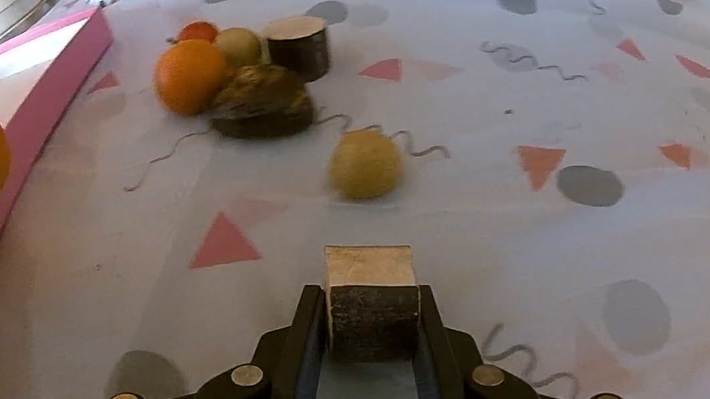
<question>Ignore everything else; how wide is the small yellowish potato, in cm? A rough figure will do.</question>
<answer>3 centimetres</answer>
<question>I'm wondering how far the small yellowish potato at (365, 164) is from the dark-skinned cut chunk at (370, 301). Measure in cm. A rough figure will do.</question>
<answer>About 6 centimetres, straight-line.</answer>
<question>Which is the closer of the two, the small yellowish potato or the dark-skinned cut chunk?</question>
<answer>That would be the dark-skinned cut chunk.</answer>
